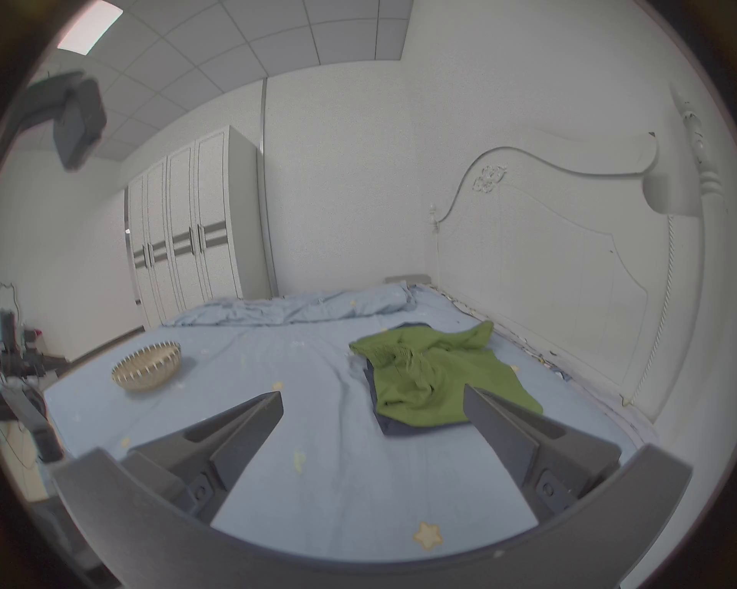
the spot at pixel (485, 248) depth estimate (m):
0.717
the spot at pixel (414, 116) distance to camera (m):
1.367
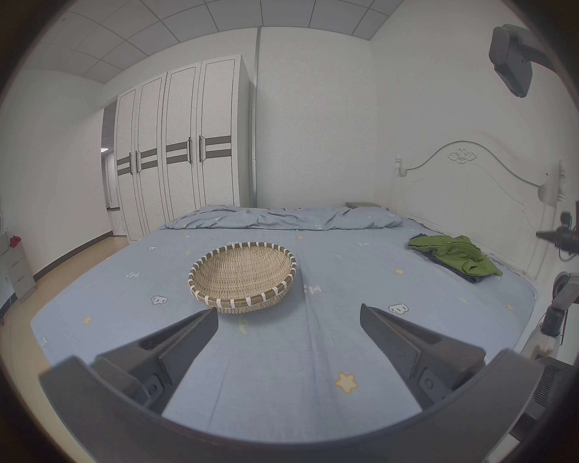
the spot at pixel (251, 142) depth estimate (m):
1.649
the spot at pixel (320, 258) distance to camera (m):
0.566
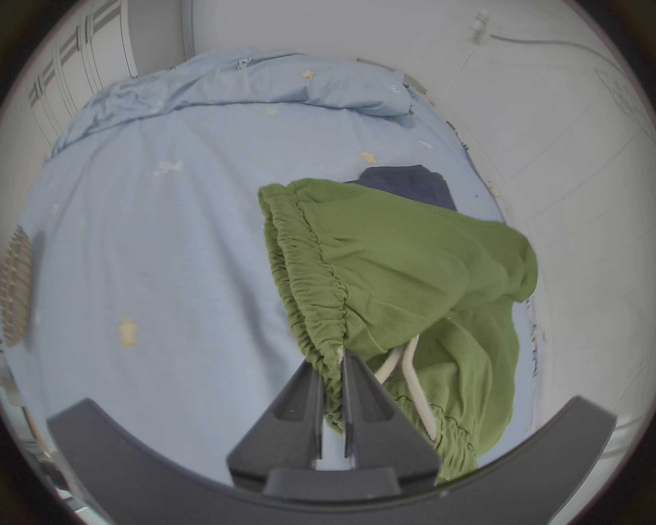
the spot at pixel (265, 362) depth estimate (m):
0.150
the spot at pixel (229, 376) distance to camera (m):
0.139
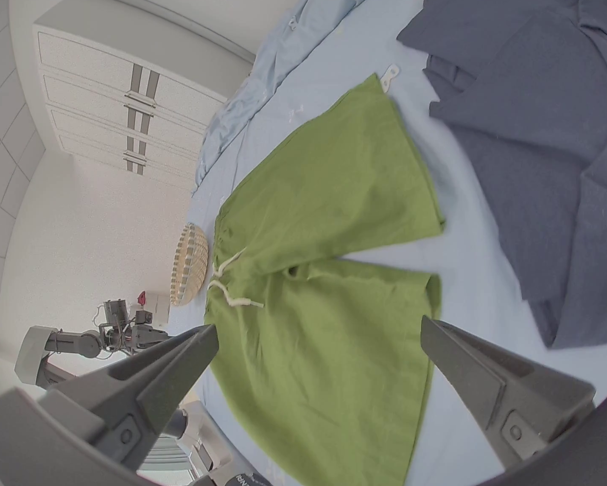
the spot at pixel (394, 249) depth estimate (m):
0.188
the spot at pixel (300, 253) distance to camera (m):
0.244
